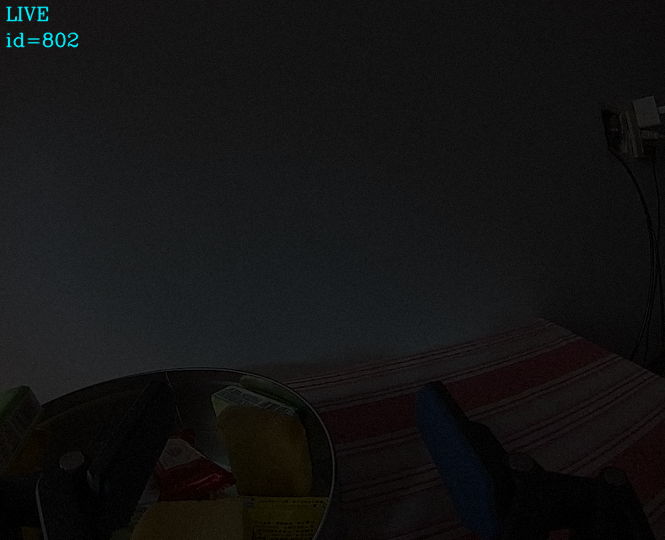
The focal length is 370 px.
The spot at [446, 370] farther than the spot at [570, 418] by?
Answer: About 12.9 cm.
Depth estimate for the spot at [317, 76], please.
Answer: Depth: 35.6 cm.
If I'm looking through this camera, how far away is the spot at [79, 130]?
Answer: Roughly 31.3 cm.
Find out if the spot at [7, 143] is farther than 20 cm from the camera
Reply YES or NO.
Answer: YES
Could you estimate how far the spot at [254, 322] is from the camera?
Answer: 39.1 cm, roughly.
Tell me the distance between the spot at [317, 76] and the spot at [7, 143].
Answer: About 38.3 cm, straight-line.
